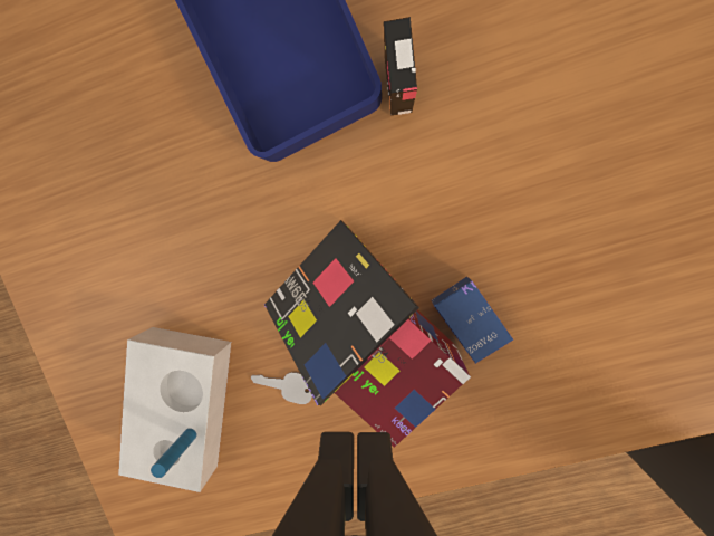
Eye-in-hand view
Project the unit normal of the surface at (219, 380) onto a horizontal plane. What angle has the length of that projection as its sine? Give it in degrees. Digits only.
90
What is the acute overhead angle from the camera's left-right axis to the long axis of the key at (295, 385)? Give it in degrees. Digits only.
12
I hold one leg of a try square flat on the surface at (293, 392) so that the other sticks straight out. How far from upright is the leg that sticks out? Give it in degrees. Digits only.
0
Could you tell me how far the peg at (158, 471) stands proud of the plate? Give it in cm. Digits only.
4
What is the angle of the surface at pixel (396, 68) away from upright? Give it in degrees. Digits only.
90
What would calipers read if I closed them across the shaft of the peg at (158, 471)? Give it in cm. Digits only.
1
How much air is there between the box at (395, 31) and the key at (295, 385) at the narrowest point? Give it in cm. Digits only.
21
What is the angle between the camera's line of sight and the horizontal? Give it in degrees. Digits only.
80
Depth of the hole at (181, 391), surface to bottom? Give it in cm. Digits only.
1
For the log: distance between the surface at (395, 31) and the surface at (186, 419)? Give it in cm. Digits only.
30
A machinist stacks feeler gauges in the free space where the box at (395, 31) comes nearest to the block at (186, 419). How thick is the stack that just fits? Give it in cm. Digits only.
22
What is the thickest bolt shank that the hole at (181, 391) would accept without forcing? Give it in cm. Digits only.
3
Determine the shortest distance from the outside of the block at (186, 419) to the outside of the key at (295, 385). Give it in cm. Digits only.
2
